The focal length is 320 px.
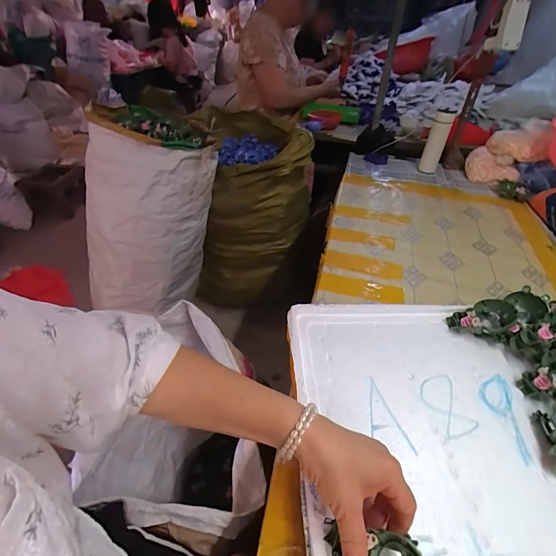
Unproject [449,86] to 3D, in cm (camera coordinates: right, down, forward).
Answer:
(82.6, -92.5, 154.0)

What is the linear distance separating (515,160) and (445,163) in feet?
0.694

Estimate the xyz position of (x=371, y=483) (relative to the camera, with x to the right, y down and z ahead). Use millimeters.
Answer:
(80, 176, 273)

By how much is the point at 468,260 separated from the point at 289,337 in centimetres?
48.8

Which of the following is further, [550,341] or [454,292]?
[454,292]

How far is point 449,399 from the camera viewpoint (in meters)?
0.421

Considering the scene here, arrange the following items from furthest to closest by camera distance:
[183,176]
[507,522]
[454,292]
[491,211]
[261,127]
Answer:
[261,127] → [491,211] → [183,176] → [454,292] → [507,522]

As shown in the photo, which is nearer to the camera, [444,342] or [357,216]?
[444,342]

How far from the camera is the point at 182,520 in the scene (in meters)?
0.411

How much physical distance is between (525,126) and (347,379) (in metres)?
1.082

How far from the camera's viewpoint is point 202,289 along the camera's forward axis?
1309 mm

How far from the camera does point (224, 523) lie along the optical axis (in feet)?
1.324

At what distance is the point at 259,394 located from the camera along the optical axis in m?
0.303

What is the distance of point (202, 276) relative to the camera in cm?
128.0

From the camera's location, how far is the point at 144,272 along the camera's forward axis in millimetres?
895

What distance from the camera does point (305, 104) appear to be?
149.8 cm

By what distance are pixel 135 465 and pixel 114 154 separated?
0.676m

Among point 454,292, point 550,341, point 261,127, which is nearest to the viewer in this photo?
point 550,341

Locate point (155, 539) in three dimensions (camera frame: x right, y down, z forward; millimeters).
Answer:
(-151, 322, 392)

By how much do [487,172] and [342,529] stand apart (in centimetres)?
110.0

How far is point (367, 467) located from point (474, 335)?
1.091 ft

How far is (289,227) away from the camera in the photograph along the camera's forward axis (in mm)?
1127

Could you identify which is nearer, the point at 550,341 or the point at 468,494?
the point at 468,494
